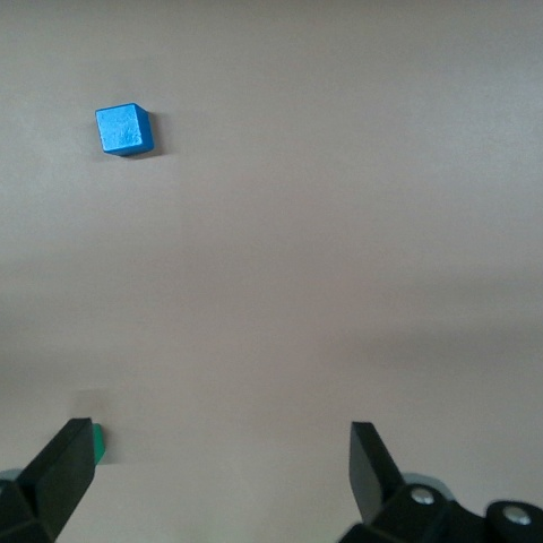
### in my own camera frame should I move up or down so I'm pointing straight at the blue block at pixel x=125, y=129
up

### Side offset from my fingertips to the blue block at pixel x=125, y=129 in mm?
left: 136 millimeters

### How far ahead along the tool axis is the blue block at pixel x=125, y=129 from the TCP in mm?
366 millimeters

